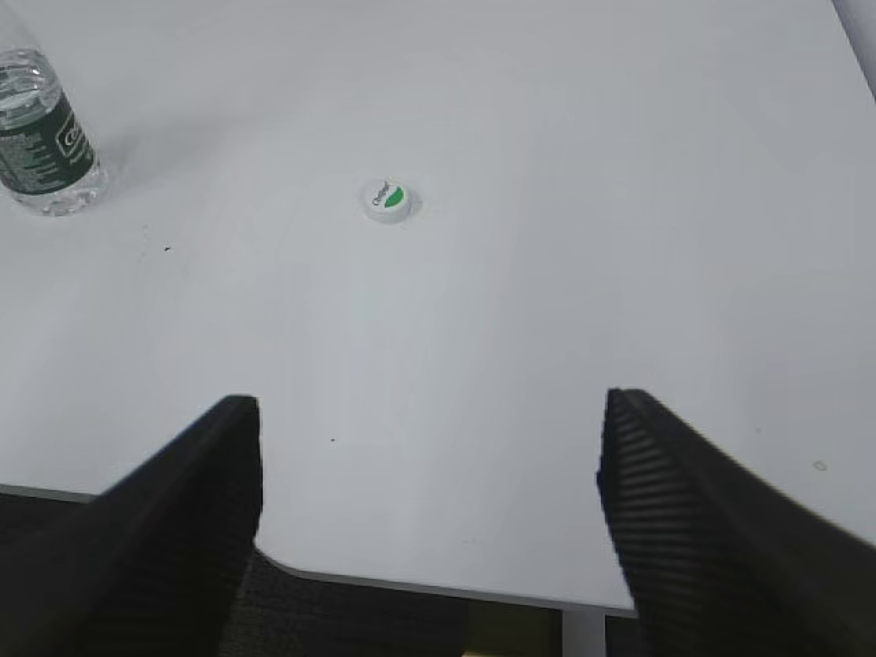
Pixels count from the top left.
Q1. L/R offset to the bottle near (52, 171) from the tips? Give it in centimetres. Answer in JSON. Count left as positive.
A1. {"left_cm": 22.7}

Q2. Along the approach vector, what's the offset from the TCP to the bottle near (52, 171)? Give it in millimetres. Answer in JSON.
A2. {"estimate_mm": 316}

